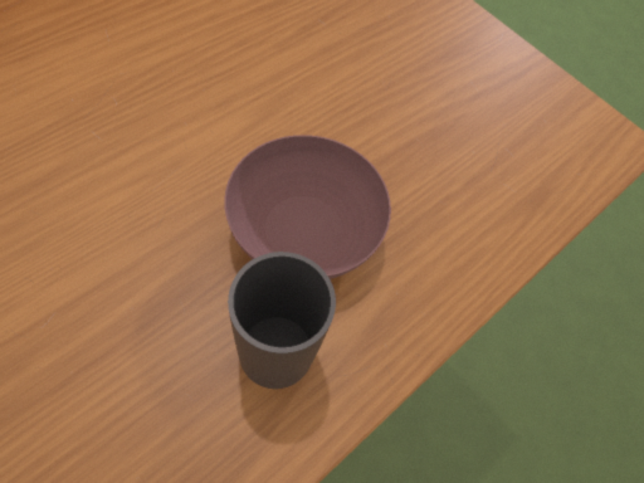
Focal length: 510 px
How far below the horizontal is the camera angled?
61°
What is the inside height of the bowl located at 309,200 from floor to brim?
5 cm
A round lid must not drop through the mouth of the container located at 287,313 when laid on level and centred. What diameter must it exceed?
6 cm
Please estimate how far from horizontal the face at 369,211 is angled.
54°
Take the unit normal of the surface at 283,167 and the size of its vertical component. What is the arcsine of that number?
37°
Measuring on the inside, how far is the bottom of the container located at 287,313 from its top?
11 cm
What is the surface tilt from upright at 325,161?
31°
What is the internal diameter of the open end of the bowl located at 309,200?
13 cm
